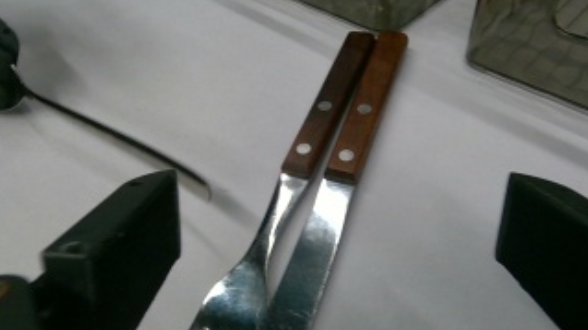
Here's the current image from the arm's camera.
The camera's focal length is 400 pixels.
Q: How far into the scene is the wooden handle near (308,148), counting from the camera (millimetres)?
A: It's about 165 millimetres away.
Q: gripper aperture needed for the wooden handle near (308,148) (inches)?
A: About 0.5 inches.
